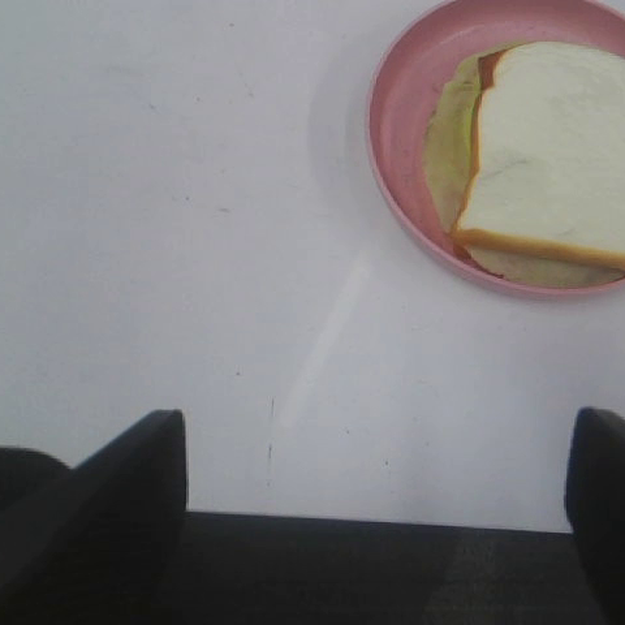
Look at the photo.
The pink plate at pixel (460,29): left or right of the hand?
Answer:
Right, judging by the image.
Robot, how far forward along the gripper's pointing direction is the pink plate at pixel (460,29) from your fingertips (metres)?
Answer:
The pink plate at pixel (460,29) is 0.340 m ahead.
